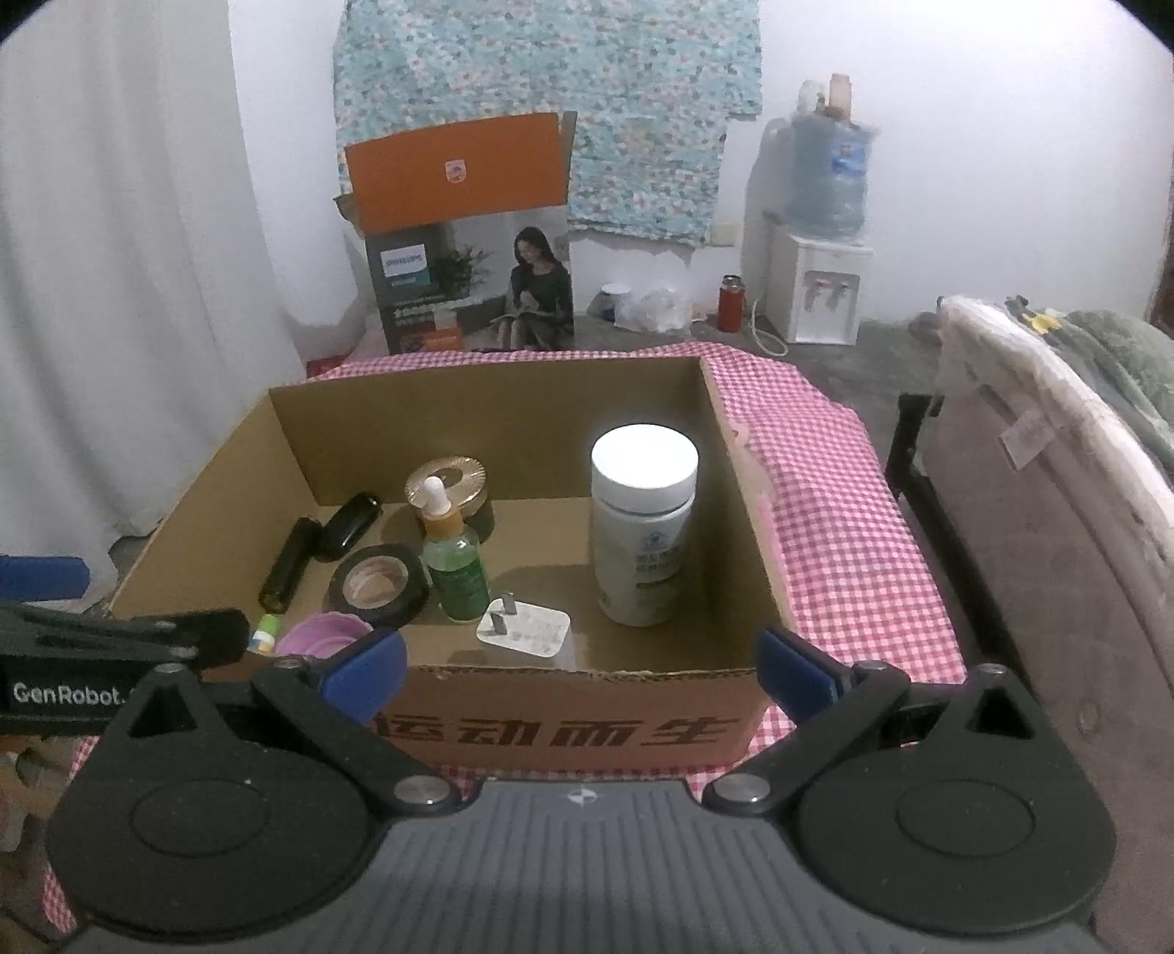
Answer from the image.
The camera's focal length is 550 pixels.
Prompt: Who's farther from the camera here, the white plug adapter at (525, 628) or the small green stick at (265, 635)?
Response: The small green stick

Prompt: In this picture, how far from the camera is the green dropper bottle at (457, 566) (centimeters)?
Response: ~28.0 cm

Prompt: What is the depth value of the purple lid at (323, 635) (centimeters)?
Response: ~28.8 cm

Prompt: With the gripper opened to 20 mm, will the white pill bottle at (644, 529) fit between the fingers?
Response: No

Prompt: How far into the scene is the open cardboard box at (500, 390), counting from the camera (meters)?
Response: ~0.342 m

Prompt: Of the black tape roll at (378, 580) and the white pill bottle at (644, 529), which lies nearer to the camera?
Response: The white pill bottle

